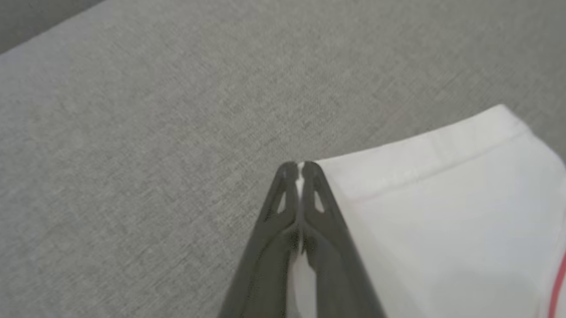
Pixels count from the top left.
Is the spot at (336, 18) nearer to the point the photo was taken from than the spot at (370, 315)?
No
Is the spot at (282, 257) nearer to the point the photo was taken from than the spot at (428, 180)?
Yes
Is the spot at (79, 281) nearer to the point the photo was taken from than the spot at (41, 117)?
Yes
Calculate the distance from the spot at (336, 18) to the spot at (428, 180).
Close to 0.100 m.
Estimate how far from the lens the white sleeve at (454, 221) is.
The white sleeve at (454, 221) sits about 0.127 m away.
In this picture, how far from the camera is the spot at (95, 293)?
The depth is 0.118 m.
